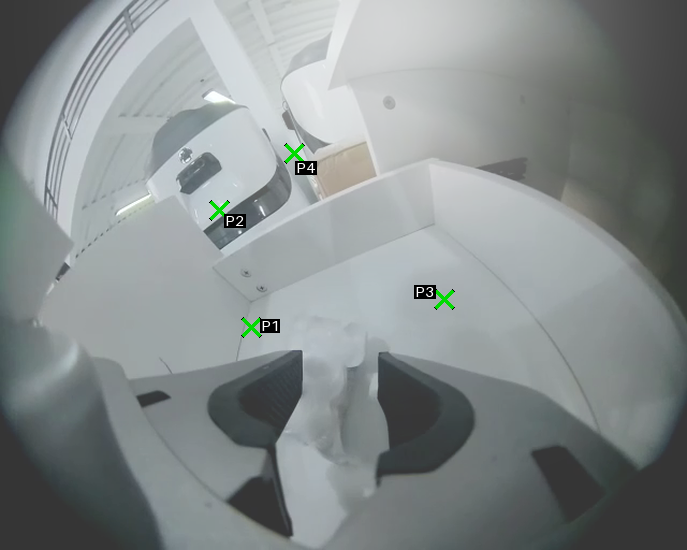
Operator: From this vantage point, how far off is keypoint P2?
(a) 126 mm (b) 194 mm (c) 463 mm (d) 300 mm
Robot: (c) 463 mm
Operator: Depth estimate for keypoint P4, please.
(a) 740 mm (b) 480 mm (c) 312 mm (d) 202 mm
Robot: (a) 740 mm
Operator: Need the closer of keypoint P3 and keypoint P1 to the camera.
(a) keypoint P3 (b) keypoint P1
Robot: (a) keypoint P3
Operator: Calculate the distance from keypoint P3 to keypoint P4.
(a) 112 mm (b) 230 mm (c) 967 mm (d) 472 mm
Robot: (c) 967 mm
